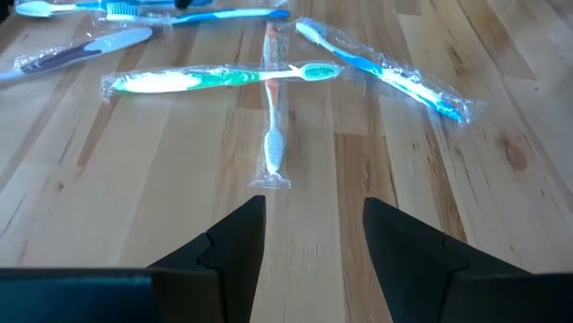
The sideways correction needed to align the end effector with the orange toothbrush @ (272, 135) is 2.2cm left.
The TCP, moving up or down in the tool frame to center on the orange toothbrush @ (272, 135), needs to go 0.2cm up.
